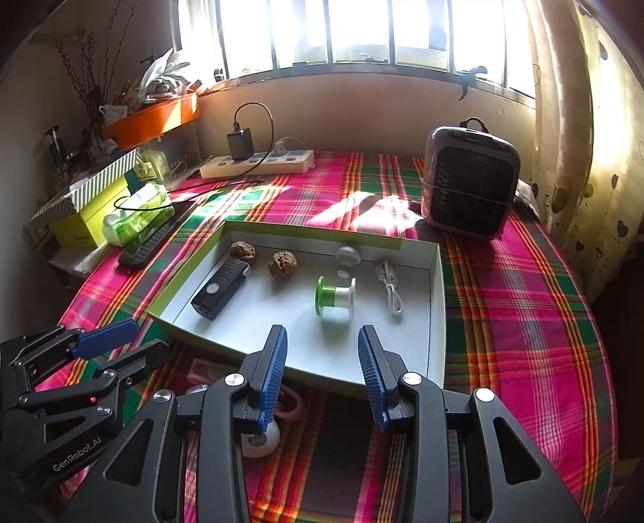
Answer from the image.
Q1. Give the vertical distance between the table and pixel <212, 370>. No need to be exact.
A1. 0.02 m

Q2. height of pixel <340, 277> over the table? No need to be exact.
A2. 0.00 m

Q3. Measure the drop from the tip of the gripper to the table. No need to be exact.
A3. 0.06 m

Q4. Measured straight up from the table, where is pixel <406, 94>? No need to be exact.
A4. 0.15 m

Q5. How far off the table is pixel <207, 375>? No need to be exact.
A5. 0.02 m

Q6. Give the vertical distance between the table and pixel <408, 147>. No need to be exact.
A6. 0.02 m

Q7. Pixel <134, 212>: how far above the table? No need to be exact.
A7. 0.04 m

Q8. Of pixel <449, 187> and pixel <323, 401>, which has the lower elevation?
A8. Pixel <323, 401>

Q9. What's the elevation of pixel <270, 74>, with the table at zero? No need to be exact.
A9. 0.21 m

